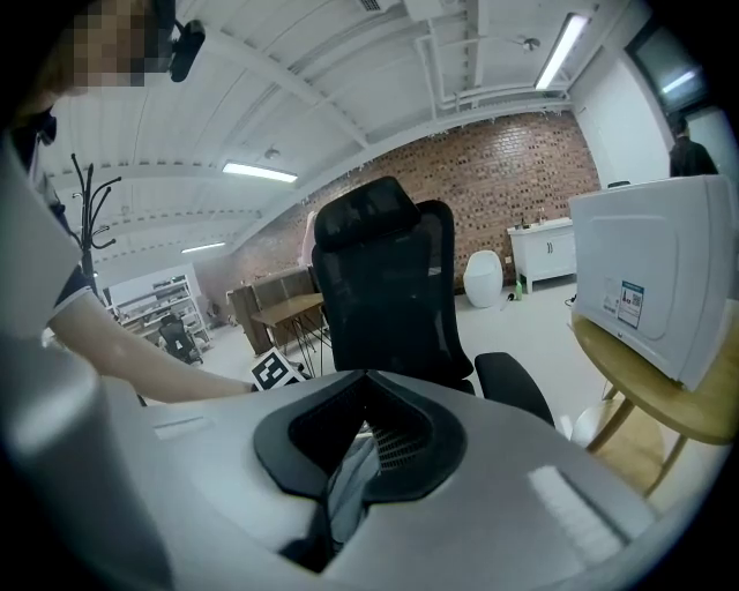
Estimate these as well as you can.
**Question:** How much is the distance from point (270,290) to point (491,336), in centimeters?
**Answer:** My estimate is 243.4 centimeters.

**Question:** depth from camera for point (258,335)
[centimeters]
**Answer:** Roughly 192.4 centimeters.

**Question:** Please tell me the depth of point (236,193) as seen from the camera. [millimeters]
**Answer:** 2573 millimeters from the camera.

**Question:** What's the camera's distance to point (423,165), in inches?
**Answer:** Point (423,165) sits about 84.8 inches away.

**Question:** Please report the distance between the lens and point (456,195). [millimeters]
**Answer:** Roughly 2120 millimeters from the viewpoint.

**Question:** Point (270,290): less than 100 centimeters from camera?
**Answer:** no

